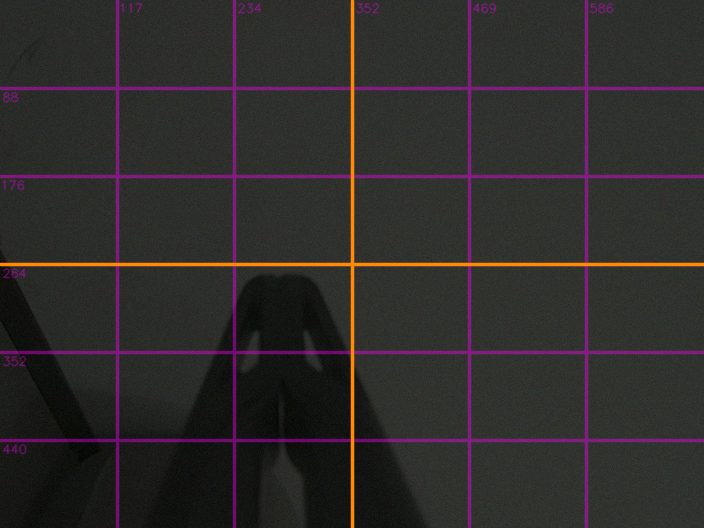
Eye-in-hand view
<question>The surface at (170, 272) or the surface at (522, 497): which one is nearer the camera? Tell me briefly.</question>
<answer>The surface at (170, 272), it seems.</answer>
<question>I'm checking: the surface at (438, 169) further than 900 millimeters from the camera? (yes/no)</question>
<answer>no</answer>
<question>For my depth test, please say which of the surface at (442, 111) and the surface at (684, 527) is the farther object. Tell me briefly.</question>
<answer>It would be the surface at (684, 527).</answer>
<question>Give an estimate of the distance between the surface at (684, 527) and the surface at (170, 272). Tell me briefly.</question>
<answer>They're about 776 millimeters apart.</answer>
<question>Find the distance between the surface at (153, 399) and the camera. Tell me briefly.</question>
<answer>Looks like 784 millimeters.</answer>
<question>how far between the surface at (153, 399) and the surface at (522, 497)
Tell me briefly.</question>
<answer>Just about 507 millimeters.</answer>
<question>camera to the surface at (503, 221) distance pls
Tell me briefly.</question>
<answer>615 millimeters, roughly.</answer>
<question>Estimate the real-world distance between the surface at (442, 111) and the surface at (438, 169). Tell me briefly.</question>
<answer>Close to 59 millimeters.</answer>
